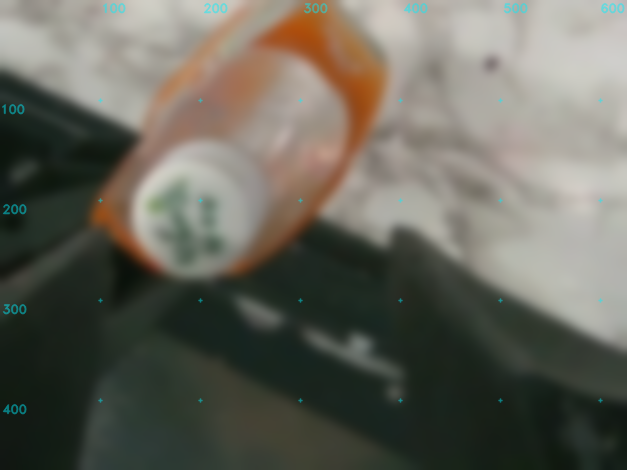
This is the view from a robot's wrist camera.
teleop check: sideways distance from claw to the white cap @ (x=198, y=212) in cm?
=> left: 1.2
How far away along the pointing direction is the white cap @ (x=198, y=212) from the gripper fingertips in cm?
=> 1.0
